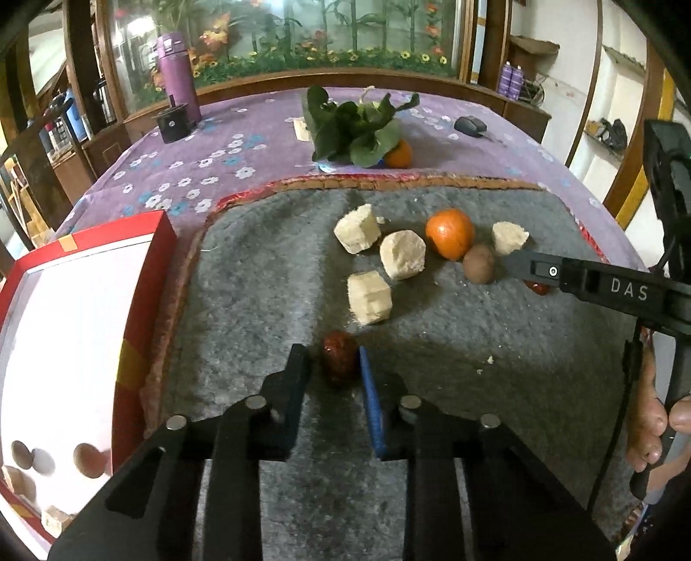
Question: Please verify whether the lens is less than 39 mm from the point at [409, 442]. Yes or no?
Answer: no

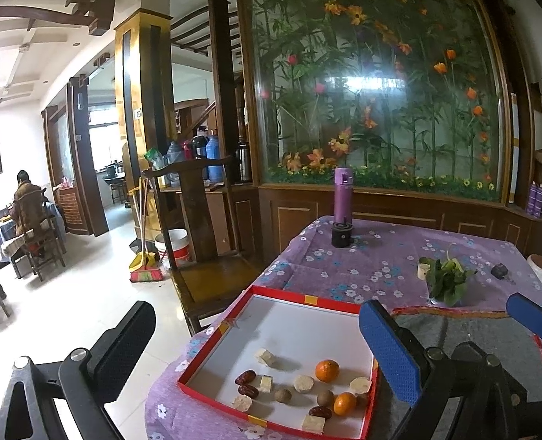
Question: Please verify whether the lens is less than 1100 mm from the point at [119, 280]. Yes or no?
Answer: no

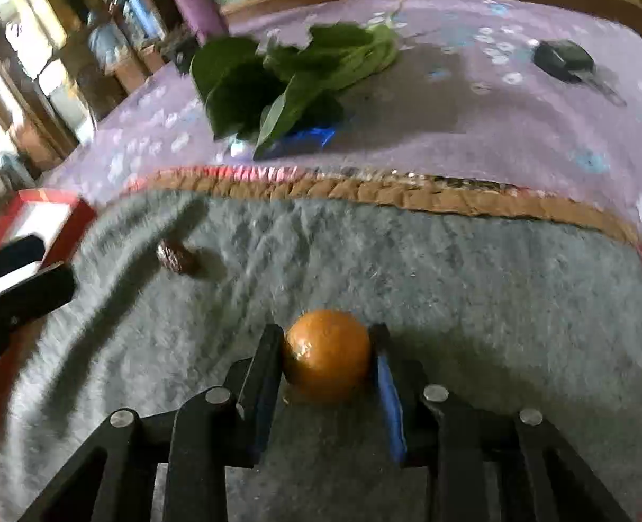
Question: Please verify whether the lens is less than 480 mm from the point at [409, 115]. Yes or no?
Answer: yes

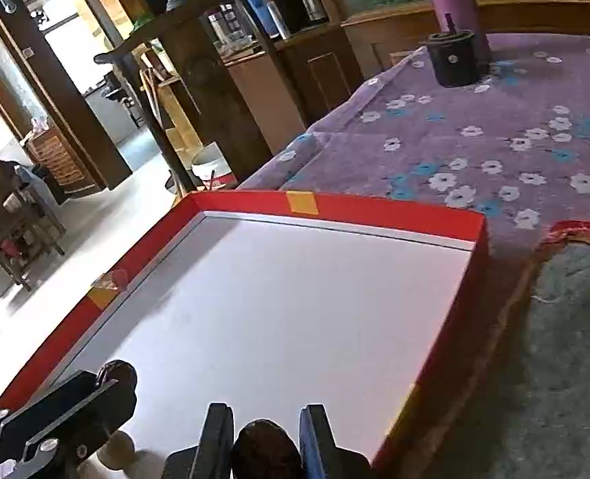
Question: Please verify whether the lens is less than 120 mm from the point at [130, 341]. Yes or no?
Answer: no

